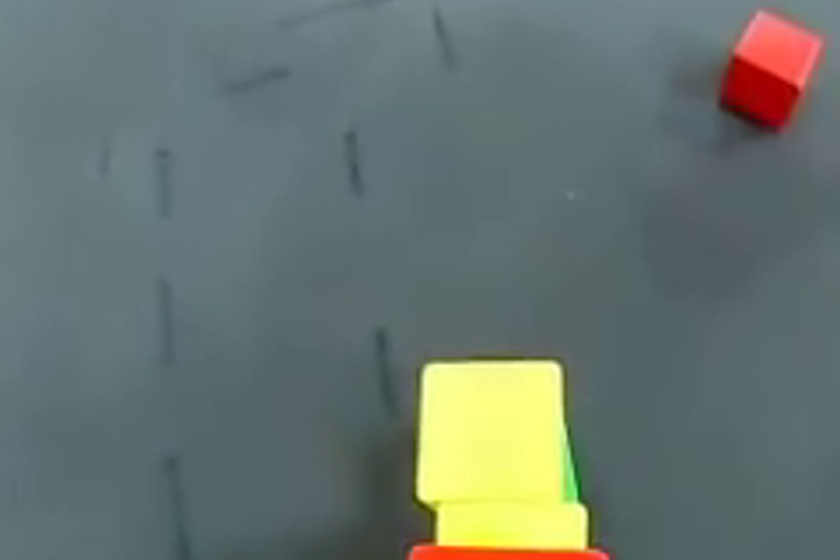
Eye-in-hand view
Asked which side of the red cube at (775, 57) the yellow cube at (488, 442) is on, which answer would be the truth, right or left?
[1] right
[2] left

[2]

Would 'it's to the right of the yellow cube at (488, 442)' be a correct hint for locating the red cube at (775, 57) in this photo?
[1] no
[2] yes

[2]

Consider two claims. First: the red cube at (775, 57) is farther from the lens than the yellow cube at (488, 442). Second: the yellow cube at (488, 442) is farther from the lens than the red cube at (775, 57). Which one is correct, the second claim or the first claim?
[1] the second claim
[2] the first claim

[2]

